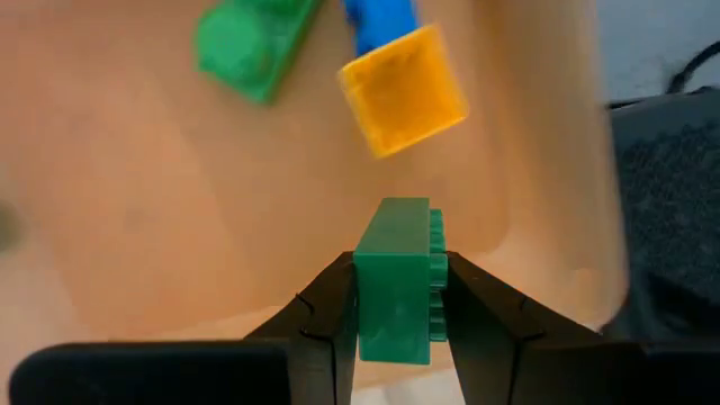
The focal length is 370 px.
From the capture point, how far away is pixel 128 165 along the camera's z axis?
0.174 m

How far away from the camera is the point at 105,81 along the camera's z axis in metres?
0.166

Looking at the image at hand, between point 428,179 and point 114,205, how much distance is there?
15.6 centimetres

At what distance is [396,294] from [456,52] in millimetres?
124

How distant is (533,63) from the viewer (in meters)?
0.142

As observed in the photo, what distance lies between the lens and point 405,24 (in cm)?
13.4

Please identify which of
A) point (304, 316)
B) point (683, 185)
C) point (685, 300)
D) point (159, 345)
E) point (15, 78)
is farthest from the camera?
point (683, 185)

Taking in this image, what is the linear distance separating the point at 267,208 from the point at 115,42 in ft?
0.333

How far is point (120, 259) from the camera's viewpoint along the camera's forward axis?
0.599 ft

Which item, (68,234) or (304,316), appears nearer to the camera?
(304,316)

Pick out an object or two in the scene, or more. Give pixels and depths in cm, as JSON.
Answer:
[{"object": "small green block", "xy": [393, 264], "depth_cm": 8.7}]

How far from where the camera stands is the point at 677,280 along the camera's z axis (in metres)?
0.482

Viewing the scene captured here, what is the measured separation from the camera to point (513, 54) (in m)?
0.149

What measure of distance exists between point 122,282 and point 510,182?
0.665 ft

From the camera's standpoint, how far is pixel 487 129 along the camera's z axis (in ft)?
0.567

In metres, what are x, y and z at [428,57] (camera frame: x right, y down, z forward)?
(0.021, -0.047, 0.115)

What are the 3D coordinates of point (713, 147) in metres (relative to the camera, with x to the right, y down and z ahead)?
(0.444, -0.071, 0.452)

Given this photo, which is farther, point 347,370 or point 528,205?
point 528,205
